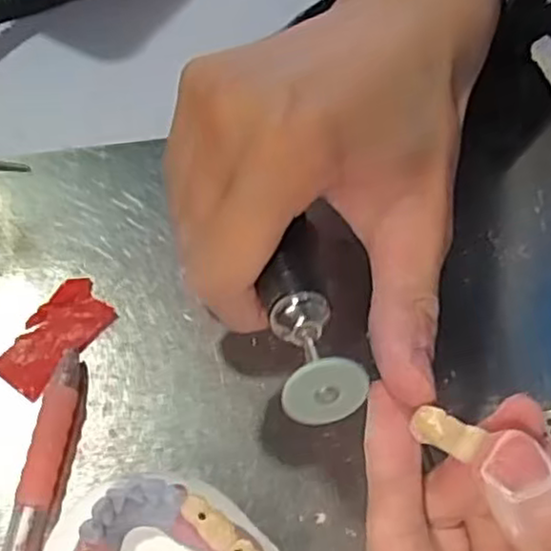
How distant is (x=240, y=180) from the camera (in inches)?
7.61

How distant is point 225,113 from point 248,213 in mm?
29

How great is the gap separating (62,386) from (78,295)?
0.041 m

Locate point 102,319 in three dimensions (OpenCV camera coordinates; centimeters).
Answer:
(-6.5, 1.7, 25.7)

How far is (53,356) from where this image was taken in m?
0.247

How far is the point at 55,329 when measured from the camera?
25.2 centimetres

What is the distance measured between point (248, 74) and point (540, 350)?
0.158 metres

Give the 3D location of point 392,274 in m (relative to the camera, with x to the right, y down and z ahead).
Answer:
(0.032, 0.000, 0.204)

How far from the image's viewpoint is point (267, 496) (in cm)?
23.1

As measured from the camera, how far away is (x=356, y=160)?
7.86 inches

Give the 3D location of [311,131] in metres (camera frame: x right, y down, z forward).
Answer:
(0.008, -0.038, 0.194)

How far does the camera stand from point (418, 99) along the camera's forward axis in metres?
0.216

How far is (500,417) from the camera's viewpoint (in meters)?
0.186

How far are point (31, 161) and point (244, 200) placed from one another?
141 mm

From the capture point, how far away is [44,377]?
0.801 feet

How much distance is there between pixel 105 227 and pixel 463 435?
164mm

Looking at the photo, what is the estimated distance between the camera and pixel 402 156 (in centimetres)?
20.9
